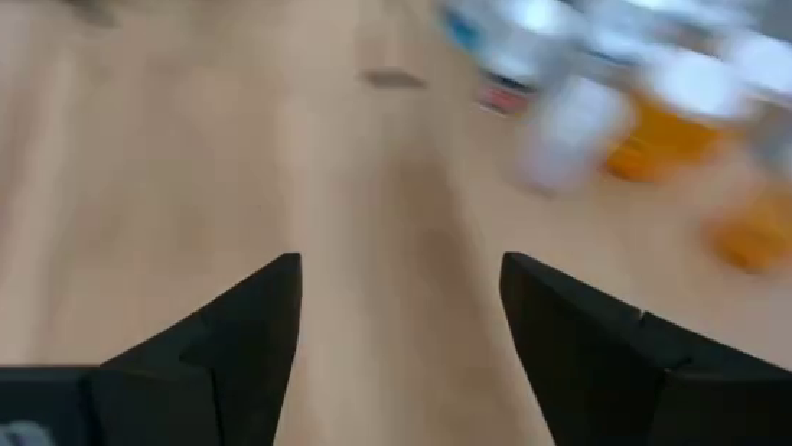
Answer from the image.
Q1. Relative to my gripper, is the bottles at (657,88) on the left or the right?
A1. Right, as far as I can tell.

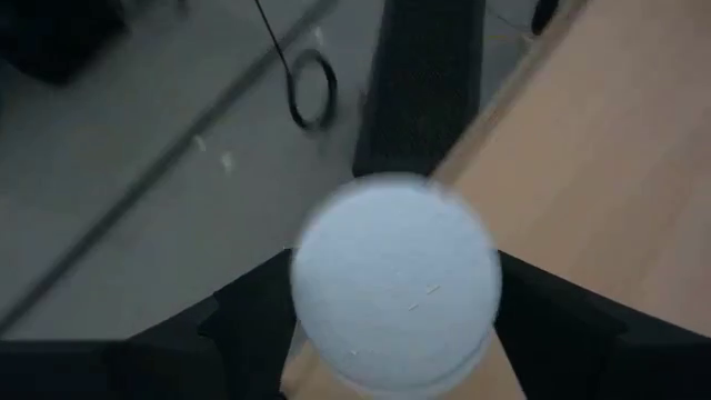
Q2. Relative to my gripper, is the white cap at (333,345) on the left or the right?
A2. Left, as far as I can tell.

